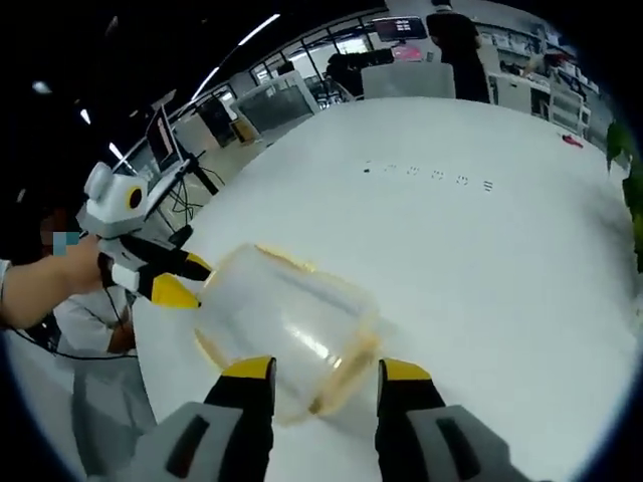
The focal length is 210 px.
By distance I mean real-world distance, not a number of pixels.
- Please estimate how far the spot at pixel column 260, row 86 lies from the spot at pixel column 235, row 155.
- 324.1 cm
- Please estimate how far the spot at pixel column 436, row 122 lies from the spot at pixel column 247, row 151.
- 389.1 cm
- Please estimate how far the spot at pixel column 282, row 135 lies from the spot at pixel column 308, row 138.
- 63.6 cm
- What's the distance from my viewpoint to the spot at pixel column 308, row 138?
- 59.2 cm
- What's the z-distance of the spot at pixel column 260, row 86 from the camera?
- 80.9 cm
